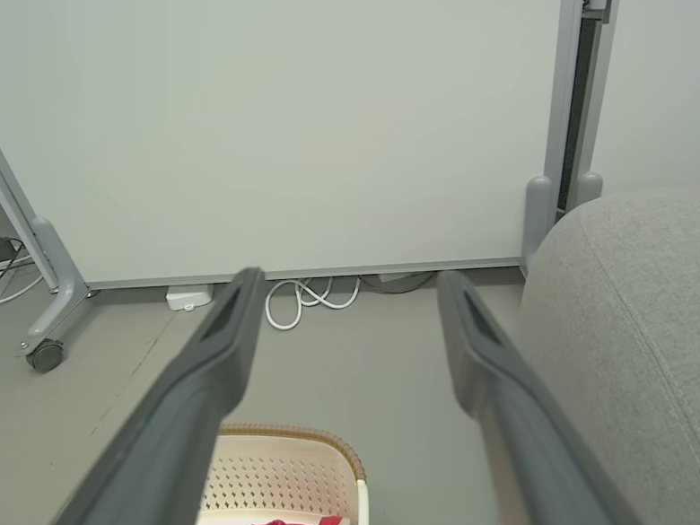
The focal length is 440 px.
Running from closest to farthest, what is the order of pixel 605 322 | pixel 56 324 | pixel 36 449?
1. pixel 605 322
2. pixel 36 449
3. pixel 56 324

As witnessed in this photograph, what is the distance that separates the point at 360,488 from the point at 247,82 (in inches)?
23.42

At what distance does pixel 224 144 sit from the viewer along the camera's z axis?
75.0 centimetres

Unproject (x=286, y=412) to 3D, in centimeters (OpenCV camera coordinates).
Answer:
(-10.1, 24.0, 70.1)

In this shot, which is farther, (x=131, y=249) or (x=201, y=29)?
(x=131, y=249)

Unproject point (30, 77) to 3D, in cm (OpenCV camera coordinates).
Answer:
(-53.1, -30.7, 71.1)

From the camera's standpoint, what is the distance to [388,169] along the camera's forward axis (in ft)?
2.46

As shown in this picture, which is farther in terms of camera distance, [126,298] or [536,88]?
[126,298]

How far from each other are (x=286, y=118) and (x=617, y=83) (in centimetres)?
51.1

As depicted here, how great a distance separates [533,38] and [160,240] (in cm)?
74.8

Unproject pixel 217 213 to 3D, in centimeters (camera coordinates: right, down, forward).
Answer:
(-25.1, -9.4, 83.1)

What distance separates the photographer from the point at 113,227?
869 mm

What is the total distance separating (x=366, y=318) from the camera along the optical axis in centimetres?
86.2

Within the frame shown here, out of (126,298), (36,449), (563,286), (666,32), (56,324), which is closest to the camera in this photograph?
(563,286)

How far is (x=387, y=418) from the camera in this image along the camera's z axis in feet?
2.19

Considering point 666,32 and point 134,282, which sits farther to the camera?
point 134,282

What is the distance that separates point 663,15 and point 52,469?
3.659 feet

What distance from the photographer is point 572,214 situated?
47.2cm

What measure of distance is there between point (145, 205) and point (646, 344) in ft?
2.69

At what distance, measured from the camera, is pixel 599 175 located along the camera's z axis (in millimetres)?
719

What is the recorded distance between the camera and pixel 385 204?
0.79 metres

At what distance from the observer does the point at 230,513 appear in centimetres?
55.4

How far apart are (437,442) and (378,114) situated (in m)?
0.51
